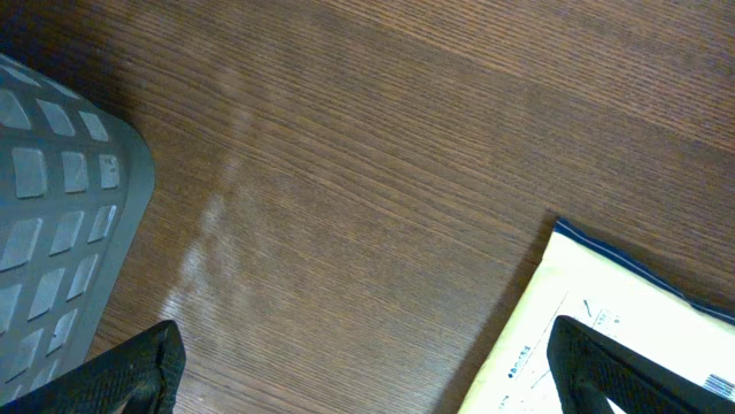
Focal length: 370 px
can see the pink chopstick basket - no
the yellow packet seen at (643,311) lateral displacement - right 14.8 centimeters
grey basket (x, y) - (57,196)
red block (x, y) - not in this picture
